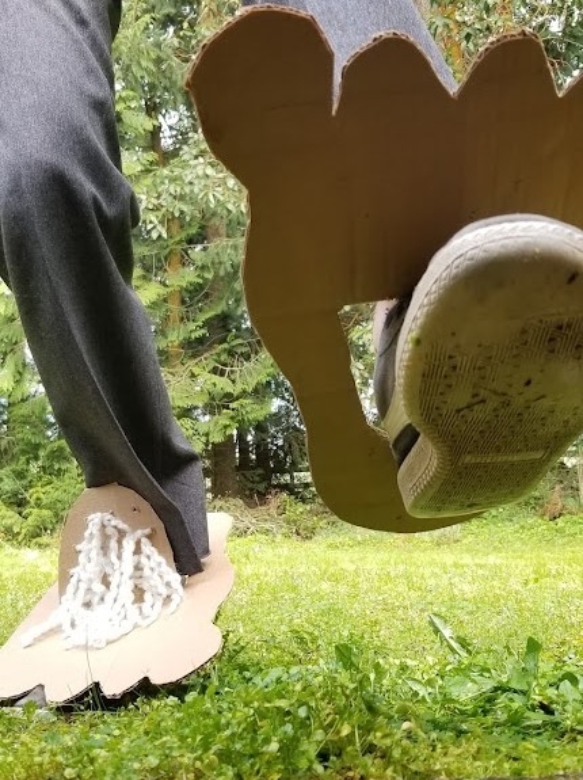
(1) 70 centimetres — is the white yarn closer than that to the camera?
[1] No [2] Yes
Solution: 1
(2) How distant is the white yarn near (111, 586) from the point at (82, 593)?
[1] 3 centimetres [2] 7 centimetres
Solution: 1
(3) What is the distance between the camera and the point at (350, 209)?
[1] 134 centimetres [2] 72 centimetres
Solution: 1
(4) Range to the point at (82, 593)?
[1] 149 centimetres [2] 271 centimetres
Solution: 1
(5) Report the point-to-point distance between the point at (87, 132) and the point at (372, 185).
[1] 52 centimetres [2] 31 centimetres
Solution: 2
